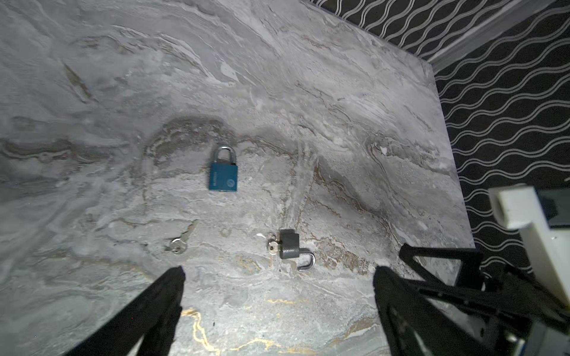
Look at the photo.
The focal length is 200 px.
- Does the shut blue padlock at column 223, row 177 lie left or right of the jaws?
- I'm going with left.
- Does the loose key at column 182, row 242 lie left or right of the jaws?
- I'm going with left.
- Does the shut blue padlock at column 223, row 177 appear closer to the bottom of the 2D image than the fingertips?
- No.
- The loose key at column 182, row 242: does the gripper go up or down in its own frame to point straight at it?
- You'd move down.
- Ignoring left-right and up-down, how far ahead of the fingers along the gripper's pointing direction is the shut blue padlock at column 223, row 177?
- 17.3 cm forward.
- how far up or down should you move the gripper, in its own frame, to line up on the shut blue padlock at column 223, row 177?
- You'd move 4.5 cm down.
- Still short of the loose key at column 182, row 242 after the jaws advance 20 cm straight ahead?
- No
